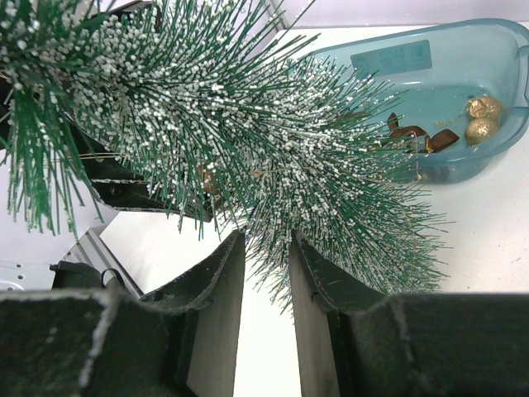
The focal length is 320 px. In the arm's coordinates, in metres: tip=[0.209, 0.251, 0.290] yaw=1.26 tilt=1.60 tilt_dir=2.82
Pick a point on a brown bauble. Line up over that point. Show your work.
Brown bauble: at (482, 128)
Going straight down, the gripper lands at: (390, 370)
Offset right in the picture ~ 0.181 m
Offset up in the picture ~ 0.246 m
Picture right, in the arm's axes = (cos(yaw), sin(yaw)) = (cos(1.26), sin(1.26)) = (0.306, 0.952)
Picture up, in the arm's axes = (-sin(yaw), cos(yaw)) = (-0.952, 0.306)
Move = offset right * picture right + offset up * picture up = 0.181 * (0.306, 0.952) + 0.246 * (-0.952, 0.306) = (-0.179, 0.248) m
Target = tip + move = (0.209, 0.251) + (-0.179, 0.248) = (0.030, 0.499) m
Length of the move = sqrt((-0.179)**2 + 0.248**2) = 0.306 m
Lined up before moving (within 0.02 m)? 0.306 >= 0.02, so no
